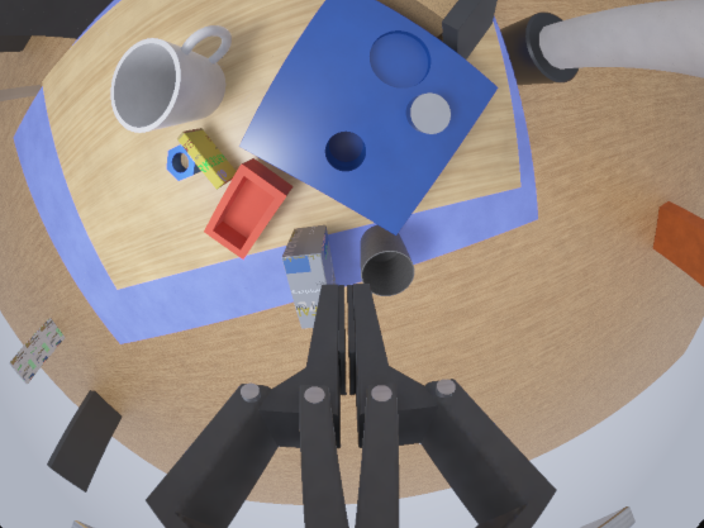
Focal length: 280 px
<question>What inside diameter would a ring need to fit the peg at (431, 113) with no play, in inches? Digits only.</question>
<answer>1.3</answer>
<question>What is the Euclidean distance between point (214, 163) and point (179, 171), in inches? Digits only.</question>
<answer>2.3</answer>
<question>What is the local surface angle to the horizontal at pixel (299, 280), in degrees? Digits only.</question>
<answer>0</answer>
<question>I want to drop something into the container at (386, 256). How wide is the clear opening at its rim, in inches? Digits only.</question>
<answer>2.0</answer>
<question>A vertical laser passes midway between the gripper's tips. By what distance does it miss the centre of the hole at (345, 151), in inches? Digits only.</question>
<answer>1.5</answer>
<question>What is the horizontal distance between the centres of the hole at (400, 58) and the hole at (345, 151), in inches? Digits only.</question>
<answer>3.5</answer>
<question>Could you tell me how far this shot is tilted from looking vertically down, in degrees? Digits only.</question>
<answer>30</answer>
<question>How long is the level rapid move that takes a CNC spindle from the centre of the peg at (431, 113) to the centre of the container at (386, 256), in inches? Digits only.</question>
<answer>6.0</answer>
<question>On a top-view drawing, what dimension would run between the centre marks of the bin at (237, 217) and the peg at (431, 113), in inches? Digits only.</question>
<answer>7.9</answer>
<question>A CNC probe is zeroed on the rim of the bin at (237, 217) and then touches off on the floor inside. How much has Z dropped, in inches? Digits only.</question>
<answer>1.1</answer>
